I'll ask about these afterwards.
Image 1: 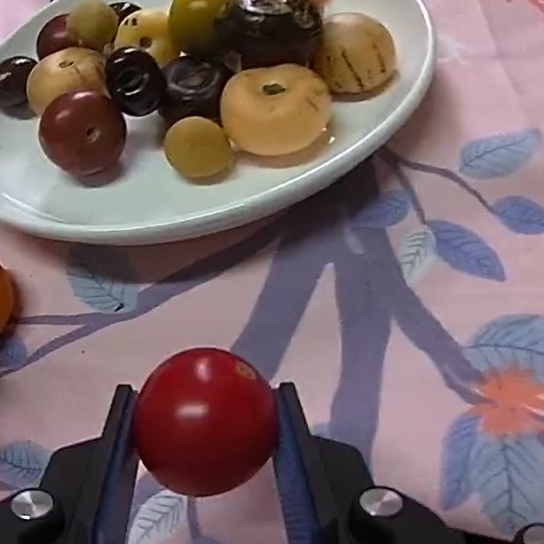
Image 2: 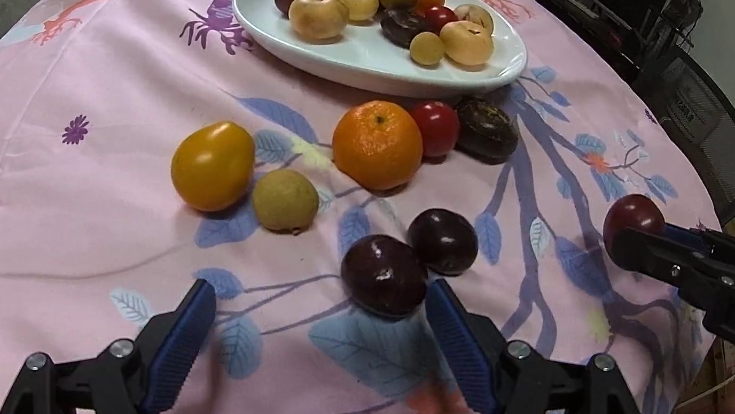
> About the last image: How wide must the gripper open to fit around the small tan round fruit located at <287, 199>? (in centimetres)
approximately 3.0 cm
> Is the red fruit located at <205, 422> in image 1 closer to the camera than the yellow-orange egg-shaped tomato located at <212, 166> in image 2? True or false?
true
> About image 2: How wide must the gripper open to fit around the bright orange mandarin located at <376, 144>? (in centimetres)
approximately 4.4 cm
